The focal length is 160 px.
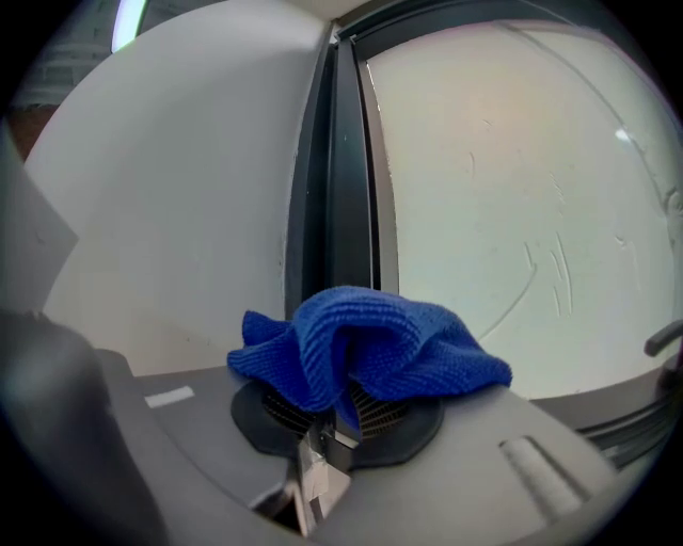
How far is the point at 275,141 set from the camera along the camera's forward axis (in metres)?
0.16

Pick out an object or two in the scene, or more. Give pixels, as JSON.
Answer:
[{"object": "pale glass", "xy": [512, 192]}]

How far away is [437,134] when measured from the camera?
0.16m

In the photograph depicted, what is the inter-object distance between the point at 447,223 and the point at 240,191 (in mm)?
222

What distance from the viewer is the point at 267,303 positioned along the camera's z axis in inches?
6.07

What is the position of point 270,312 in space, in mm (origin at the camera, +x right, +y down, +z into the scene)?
(-73, 45, 155)

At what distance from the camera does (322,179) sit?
16.5 centimetres

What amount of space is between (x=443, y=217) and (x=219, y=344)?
0.26m

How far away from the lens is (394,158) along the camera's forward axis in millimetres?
201

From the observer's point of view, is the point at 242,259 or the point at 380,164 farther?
the point at 380,164

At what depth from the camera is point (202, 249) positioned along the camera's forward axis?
0.12m

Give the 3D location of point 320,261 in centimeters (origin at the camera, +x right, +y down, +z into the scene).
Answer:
(-2.1, -0.8, 15.6)

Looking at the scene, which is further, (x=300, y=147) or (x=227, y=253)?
(x=300, y=147)

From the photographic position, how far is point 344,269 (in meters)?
0.13

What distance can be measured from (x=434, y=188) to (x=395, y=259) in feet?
0.33

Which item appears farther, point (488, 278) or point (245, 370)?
point (488, 278)

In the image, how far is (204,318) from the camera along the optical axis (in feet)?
0.37

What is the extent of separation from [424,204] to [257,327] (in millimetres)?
207
